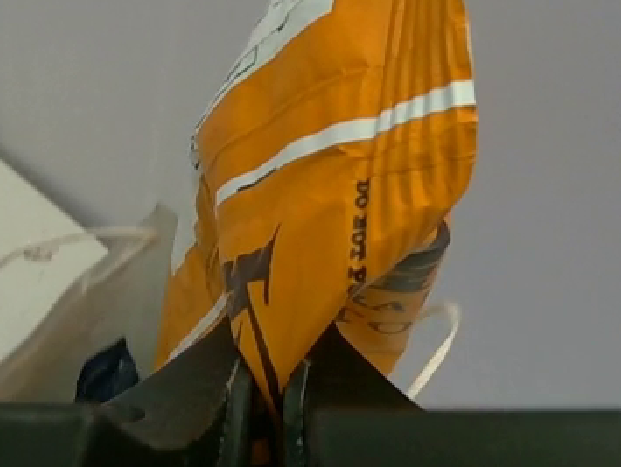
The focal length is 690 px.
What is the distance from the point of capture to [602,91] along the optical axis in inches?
13.30

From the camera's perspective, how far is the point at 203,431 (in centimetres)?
6.8

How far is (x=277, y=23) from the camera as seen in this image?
106 millimetres

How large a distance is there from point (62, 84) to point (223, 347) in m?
0.568

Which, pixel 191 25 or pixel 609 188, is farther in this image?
pixel 191 25

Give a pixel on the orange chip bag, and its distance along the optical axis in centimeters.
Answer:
[338,153], 8.8 centimeters

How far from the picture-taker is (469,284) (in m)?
0.450

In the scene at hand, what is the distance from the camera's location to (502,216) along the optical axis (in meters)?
0.408

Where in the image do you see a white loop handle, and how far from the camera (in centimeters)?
[14, 275], 63.4 centimeters

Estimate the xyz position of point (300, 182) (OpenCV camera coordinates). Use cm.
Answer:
(-0.1, -0.7, 9.2)

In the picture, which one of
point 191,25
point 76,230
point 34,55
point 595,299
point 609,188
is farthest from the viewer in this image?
point 76,230

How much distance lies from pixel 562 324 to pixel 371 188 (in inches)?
14.53

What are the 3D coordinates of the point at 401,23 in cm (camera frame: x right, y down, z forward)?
(1.2, -2.7, 8.7)

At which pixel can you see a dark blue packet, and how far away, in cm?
(107, 371), 33.4 cm

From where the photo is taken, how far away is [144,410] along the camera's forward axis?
0.077 metres

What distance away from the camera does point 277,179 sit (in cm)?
9.7

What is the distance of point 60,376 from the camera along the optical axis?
312 millimetres

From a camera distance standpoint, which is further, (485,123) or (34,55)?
(34,55)

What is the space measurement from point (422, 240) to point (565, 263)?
0.338 meters

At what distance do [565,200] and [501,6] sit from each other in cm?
11.2
